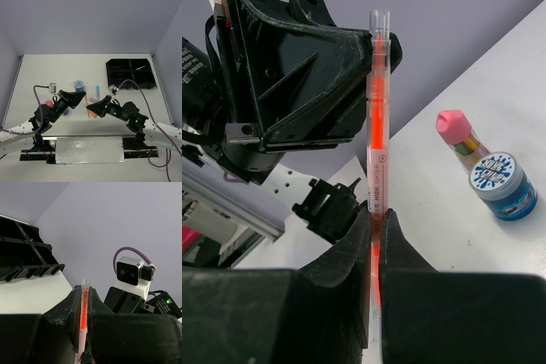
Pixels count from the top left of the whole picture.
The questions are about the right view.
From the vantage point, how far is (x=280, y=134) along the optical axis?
0.16 metres

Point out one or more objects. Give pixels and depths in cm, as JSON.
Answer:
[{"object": "slim orange plastic pen", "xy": [376, 113], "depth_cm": 12.1}, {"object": "patterned lid", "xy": [504, 182], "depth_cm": 33.3}]

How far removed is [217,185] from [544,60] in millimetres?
749

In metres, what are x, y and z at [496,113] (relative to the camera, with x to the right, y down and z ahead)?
(0.240, -0.123, 0.516)

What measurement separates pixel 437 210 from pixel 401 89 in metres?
0.36

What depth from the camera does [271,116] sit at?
166 mm

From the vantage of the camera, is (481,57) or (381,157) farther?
(481,57)

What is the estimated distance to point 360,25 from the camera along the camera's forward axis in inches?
25.00

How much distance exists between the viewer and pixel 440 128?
0.39m

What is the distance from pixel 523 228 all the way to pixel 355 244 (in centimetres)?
33.0

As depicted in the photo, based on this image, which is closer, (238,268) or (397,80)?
(397,80)

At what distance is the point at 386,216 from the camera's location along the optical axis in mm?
135

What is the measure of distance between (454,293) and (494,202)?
35.3 cm

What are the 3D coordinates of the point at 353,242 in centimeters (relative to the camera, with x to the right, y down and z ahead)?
(-0.3, 2.0, 10.2)

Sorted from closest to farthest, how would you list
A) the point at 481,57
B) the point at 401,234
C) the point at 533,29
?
the point at 401,234 < the point at 533,29 < the point at 481,57

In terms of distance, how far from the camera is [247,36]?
0.17 metres

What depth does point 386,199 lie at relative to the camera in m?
0.14

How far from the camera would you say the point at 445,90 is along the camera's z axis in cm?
68.6
